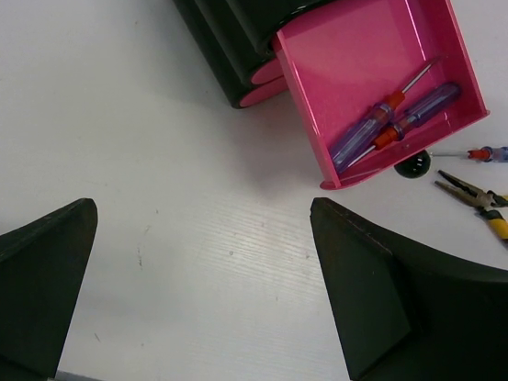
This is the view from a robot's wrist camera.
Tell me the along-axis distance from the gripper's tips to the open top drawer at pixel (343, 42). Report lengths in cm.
20.1
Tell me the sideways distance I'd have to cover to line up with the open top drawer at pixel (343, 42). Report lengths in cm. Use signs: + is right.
+11.8
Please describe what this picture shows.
A pink drawer holding screwdrivers extends from a dark cabinet on a pale, scuffed surface, with pliers and another screwdriver nearby and two dark gripper fingers in the foreground.
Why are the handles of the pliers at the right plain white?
The handles of the pliers are not white; they are yellow and black.
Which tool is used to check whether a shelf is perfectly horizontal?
A spirit level
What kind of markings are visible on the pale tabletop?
Faint scratches and scuffs
